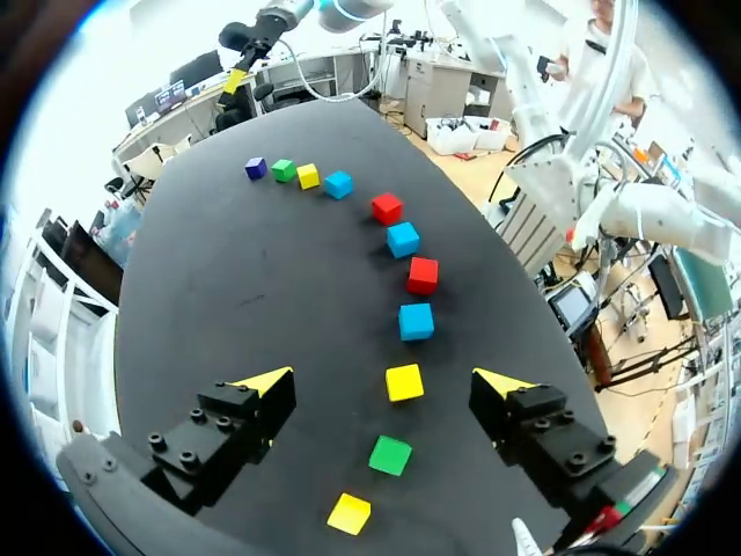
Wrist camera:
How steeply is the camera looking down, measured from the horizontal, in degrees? 60
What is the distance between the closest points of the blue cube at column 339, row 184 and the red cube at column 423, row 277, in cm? 16
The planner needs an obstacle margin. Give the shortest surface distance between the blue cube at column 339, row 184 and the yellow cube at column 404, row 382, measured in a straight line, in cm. 26
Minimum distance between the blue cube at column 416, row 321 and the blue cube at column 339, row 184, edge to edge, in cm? 21
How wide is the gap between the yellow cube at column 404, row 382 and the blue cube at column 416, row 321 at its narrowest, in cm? 3
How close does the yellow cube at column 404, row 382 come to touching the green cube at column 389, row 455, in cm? 3
